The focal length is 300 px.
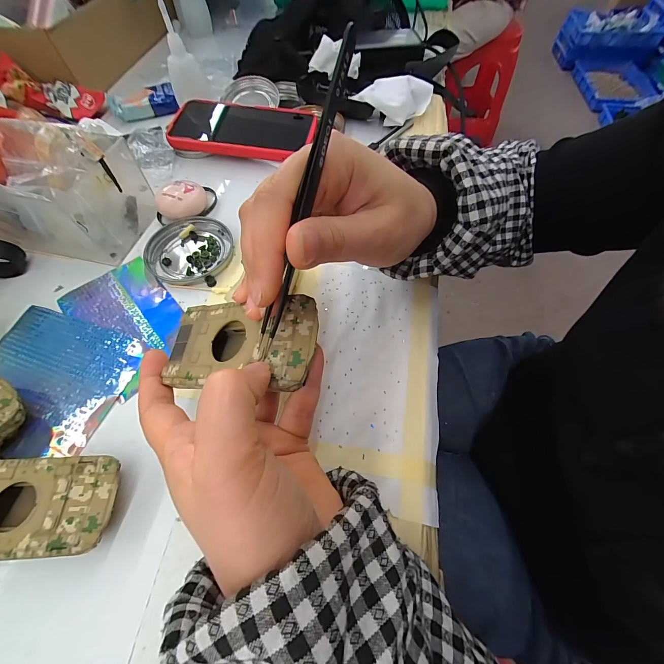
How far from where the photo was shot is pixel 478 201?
17.9cm

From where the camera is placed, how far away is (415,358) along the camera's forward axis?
234mm

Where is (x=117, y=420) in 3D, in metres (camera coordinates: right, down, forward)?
(-0.153, 0.063, 0.212)

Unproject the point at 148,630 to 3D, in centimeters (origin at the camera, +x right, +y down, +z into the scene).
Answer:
(-9.9, 16.2, 16.1)

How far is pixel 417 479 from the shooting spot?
0.641 ft

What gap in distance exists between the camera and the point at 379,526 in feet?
0.37

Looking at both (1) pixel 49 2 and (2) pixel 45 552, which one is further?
(1) pixel 49 2

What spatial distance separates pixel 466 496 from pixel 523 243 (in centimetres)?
25.8

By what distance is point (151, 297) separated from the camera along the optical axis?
0.857ft

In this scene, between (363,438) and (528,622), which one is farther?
(528,622)

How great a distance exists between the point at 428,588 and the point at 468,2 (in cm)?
184.7

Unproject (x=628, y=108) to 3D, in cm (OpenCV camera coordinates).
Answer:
(178.0, -134.1, 178.6)

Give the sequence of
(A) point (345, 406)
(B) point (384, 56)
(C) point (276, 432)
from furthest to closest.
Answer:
1. (B) point (384, 56)
2. (A) point (345, 406)
3. (C) point (276, 432)

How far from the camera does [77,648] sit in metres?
0.16

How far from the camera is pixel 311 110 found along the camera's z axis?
401mm

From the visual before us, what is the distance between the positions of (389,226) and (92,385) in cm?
24.2

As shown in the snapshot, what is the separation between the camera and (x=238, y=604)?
86 mm

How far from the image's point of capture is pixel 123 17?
0.43m

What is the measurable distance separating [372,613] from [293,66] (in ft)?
1.92

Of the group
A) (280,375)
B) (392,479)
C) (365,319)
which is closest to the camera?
(280,375)

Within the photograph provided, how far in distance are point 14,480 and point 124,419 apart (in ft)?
0.19

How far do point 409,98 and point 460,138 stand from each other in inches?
8.37

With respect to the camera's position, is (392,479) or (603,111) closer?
(392,479)
